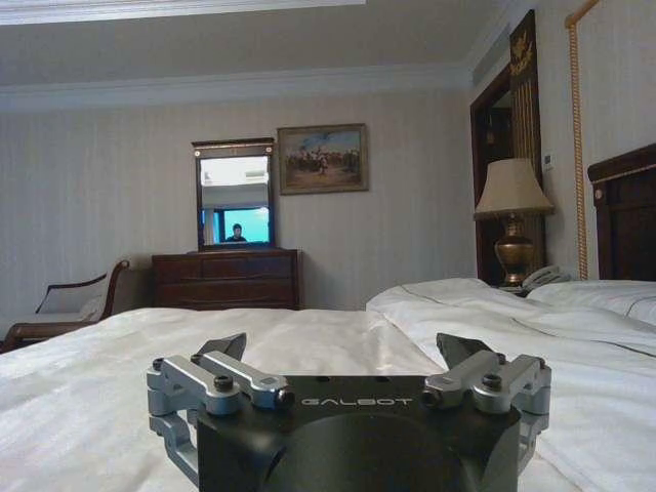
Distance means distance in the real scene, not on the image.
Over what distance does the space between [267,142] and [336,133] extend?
610mm

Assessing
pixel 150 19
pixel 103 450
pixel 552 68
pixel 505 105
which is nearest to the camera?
pixel 103 450

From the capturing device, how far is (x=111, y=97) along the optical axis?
3.551 m

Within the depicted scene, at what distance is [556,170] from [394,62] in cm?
181.4

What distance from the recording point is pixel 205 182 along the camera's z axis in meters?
3.491

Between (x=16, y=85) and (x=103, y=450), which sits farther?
(x=16, y=85)

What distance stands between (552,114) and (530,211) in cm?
57.8

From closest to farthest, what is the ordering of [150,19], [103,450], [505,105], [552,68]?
[103,450], [552,68], [150,19], [505,105]

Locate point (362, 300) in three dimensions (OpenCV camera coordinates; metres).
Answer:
(0.336, 0.446, 3.475)

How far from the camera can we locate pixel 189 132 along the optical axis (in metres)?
3.534

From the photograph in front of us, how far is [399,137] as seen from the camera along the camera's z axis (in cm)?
348.9

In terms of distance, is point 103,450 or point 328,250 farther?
point 328,250

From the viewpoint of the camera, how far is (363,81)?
137.82 inches

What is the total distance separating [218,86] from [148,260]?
165.0cm

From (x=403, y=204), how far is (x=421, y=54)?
4.061ft

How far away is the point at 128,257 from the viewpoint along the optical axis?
2.879m

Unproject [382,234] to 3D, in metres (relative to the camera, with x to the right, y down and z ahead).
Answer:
(0.514, -0.131, 3.482)

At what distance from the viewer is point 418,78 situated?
3.489 m

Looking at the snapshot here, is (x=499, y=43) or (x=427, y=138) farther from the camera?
(x=427, y=138)

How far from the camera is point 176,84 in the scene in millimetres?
3536

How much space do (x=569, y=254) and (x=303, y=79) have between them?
2.550 meters

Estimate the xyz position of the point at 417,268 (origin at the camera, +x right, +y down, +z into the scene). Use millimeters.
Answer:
(813, 162, 3465)

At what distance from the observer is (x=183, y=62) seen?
3.221 m
